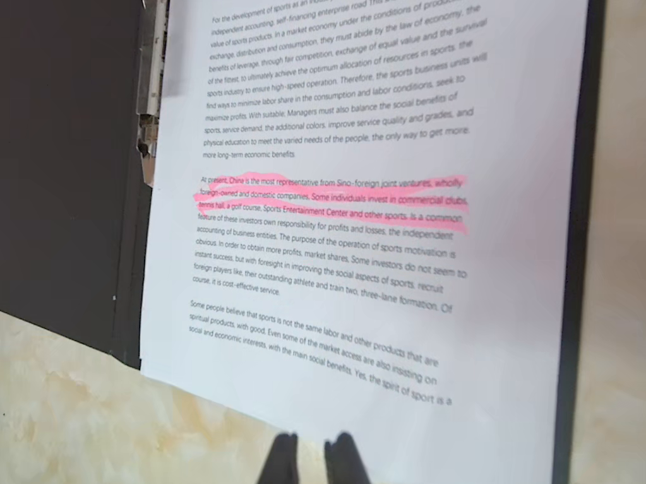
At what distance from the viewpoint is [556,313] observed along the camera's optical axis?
0.155 metres

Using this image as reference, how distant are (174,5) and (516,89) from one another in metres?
0.199

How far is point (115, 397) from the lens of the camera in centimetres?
27.7

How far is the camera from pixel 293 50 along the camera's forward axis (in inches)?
8.07

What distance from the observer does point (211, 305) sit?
9.05 inches

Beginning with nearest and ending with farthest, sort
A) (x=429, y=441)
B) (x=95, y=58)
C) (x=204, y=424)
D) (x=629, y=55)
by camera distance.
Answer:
(x=629, y=55) → (x=429, y=441) → (x=204, y=424) → (x=95, y=58)

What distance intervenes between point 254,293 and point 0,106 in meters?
0.311

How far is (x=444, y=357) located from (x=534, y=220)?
0.059 m

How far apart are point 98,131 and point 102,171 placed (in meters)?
0.028

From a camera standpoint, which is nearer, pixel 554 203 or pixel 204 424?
pixel 554 203

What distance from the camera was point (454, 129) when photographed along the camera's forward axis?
0.167m

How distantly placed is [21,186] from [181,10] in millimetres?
204

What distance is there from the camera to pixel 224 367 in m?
0.226

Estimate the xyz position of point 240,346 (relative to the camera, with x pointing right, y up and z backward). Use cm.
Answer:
(-4.3, -5.0, -22.1)

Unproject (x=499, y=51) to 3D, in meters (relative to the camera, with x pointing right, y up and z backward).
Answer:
(0.067, 0.068, -0.159)

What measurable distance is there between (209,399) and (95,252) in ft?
0.429

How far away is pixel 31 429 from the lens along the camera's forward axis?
326 millimetres

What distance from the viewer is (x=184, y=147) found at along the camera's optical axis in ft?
0.785

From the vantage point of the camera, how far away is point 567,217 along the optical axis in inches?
5.99

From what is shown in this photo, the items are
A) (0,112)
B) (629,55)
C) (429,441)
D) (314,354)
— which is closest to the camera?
(629,55)

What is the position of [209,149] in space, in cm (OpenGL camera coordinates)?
(-6.3, 4.8, -23.1)

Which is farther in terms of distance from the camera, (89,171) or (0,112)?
(0,112)

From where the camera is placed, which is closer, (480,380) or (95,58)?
(480,380)
